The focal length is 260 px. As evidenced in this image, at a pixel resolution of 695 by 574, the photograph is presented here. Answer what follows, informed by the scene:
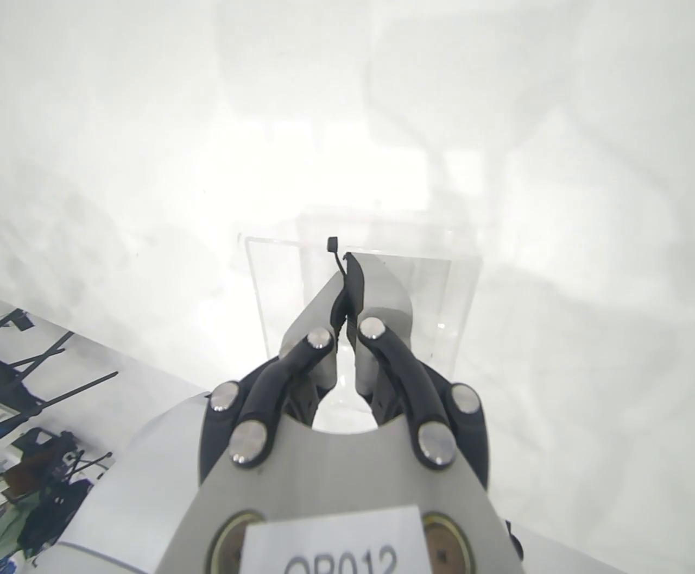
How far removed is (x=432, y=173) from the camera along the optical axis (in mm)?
111

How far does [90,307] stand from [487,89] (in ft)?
1.176

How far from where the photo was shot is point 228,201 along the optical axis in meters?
0.146

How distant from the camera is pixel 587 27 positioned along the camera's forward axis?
0.080m

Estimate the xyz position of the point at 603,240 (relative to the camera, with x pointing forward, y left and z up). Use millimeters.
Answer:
(105, -107, 15)

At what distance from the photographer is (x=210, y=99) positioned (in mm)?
122

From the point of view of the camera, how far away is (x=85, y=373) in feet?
6.230

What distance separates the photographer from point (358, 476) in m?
0.061

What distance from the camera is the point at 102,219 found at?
0.181m

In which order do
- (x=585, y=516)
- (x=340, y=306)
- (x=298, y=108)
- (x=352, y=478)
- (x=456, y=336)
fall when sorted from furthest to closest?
(x=585, y=516), (x=456, y=336), (x=298, y=108), (x=340, y=306), (x=352, y=478)

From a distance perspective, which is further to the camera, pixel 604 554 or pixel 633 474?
pixel 604 554

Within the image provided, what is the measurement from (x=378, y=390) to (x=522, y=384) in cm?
12.0

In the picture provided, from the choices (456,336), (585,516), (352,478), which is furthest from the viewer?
(585,516)

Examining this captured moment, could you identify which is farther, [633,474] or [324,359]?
[633,474]

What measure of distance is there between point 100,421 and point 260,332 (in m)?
3.539

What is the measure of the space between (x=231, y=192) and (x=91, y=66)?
100 mm

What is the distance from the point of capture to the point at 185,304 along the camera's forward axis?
0.198 metres

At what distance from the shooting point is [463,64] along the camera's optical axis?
92 millimetres

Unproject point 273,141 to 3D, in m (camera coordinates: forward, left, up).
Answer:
(0.123, 0.039, 0.068)

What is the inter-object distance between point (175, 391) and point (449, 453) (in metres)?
2.147

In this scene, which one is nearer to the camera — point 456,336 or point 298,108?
point 298,108

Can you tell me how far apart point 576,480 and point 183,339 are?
32.2 centimetres

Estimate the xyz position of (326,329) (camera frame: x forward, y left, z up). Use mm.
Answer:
(76, 8, -17)
